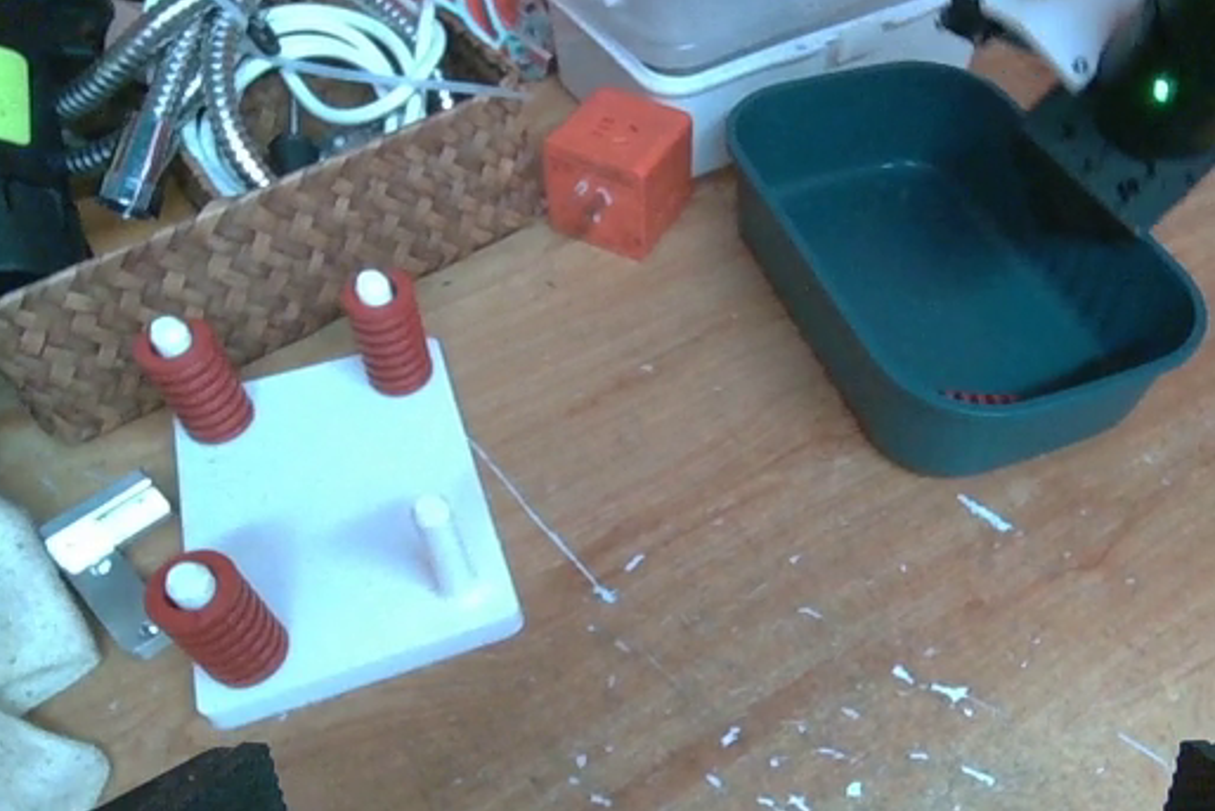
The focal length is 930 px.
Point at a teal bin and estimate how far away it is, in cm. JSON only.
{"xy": [960, 263], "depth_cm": 50.9}
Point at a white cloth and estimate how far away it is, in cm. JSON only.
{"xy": [3, 641], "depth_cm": 33.4}
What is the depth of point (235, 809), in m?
0.087
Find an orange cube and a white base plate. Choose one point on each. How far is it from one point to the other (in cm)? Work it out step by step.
Orange cube: pixel (618, 169), depth ≈ 46.2 cm
White base plate: pixel (334, 511), depth ≈ 38.4 cm
Offset in the image plane ≈ 20.1 cm
Depth offset = 46.2 - 38.4 = 7.8 cm
Straight-line distance = √(offset in the image plane² + depth offset²) = √(20.1² + 7.8²) = 21.6 cm
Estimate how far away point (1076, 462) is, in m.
0.435
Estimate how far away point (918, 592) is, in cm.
39.0
